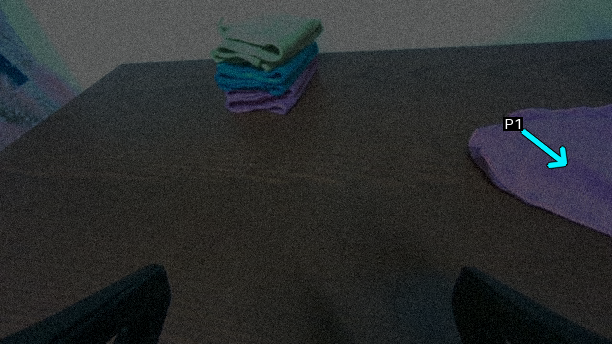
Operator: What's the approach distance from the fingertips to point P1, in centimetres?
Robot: 19.3 cm
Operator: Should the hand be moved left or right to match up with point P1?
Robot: right
